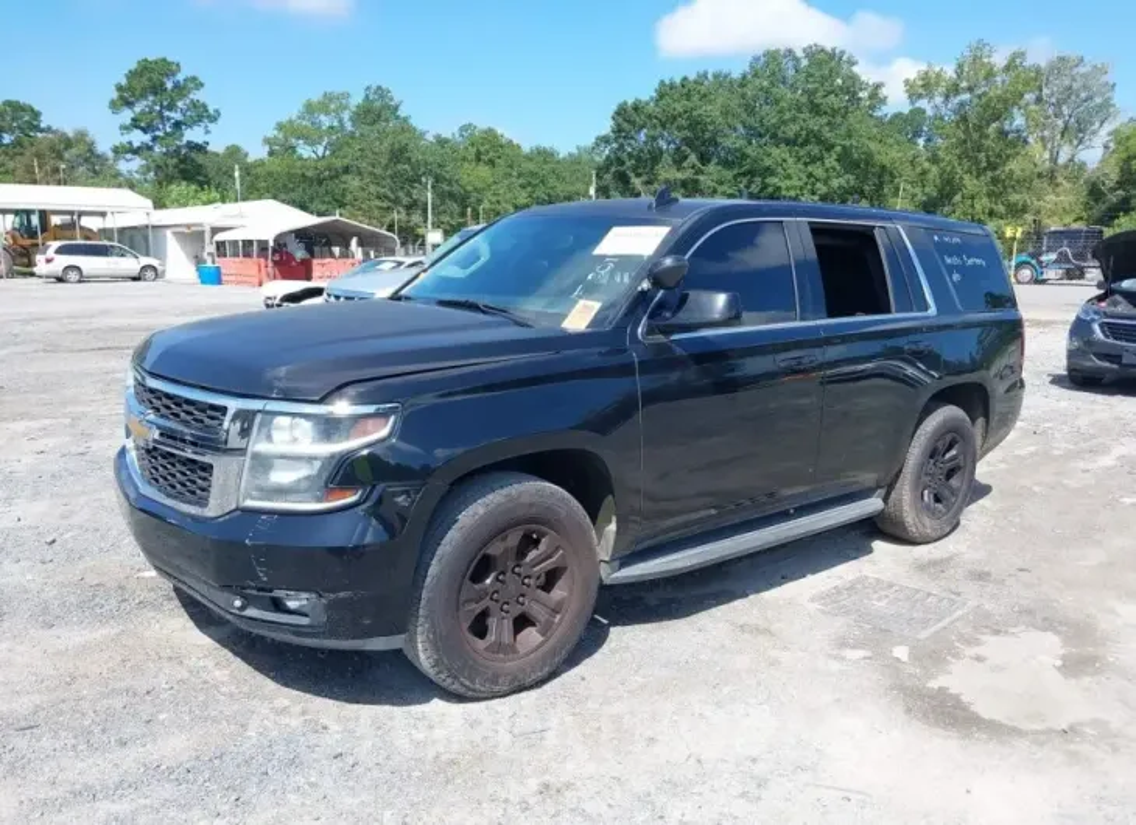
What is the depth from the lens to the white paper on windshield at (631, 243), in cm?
425.4
